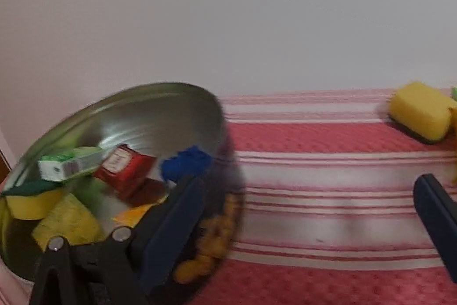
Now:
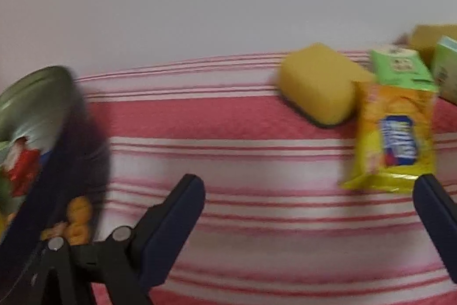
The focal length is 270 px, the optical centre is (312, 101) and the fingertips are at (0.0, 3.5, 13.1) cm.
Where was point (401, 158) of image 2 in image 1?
out of view
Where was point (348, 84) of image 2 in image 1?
[445, 109]
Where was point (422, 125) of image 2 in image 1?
out of view
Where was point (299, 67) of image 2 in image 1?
[406, 97]
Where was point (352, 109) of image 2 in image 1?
[449, 129]
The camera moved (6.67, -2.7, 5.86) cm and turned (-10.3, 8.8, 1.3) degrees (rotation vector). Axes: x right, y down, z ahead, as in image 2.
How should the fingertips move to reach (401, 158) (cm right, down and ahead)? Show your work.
Same point in image 1: out of view, so can't triangulate
Depth ≈ 15.6 cm
Right of the camera ≈ 5.4 cm
Down from the camera ≈ 3.4 cm
Offset = (right, down, depth) − fingertips = (5.4, 3.4, 15.6) − (0.0, 3.5, 13.1) = (5.4, -0.1, 2.5) cm
Between the fingers? no
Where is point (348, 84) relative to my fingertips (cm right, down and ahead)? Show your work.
Same point in image 1: (445, 109)
Lens distortion: too large to triangulate
Depth ≈ 20.0 cm
Right of the camera = (x − centre x) × depth / focal length = (348 − 312) × 20.0 / 270 = 2.7 cm
Down from the camera = (y − centre y) × depth / focal length = (84 − 101) × 20.0 / 270 = -1.3 cm
Offset = (right, down, depth) − fingertips = (2.7, -1.3, 20.0) − (0.0, 3.5, 13.1) = (2.7, -4.8, 6.9) cm
Between the fingers? no
